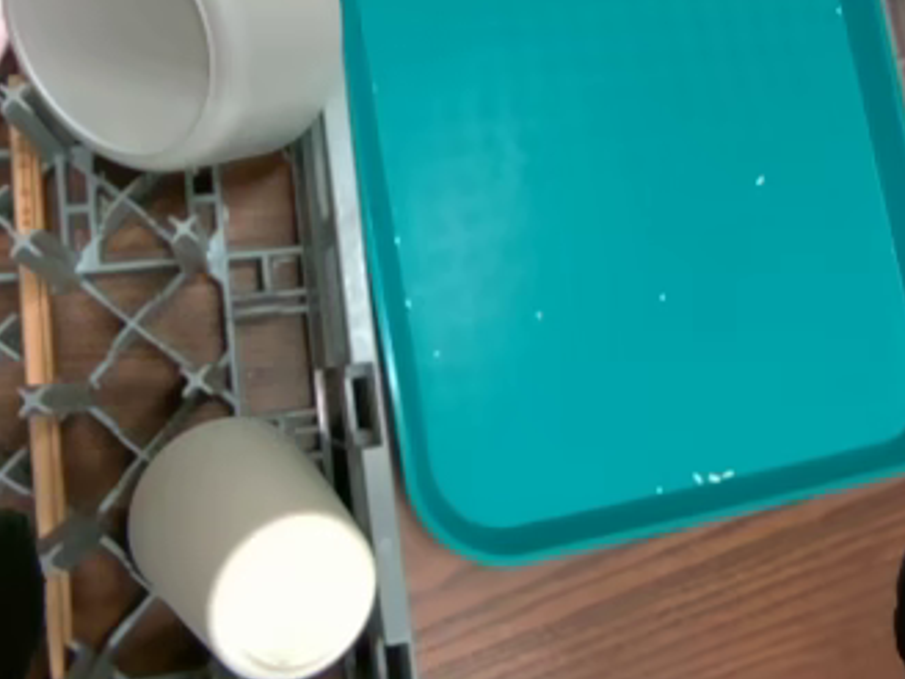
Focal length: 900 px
From the camera's view, which of right or left makes the statement 'the white cup @ column 255, row 556 lies to the ___ of the chopstick @ column 26, row 166' untrue?
left

If things can only be pushed leftward in the camera's view, which of the white cup @ column 255, row 556 or the chopstick @ column 26, row 166 should be pushed to widen the gap between them?
the chopstick

Using the usual image convention with the origin at the top-left corner, which has a greater row index: the chopstick @ column 26, row 166 or the white cup @ column 255, row 556?
the white cup

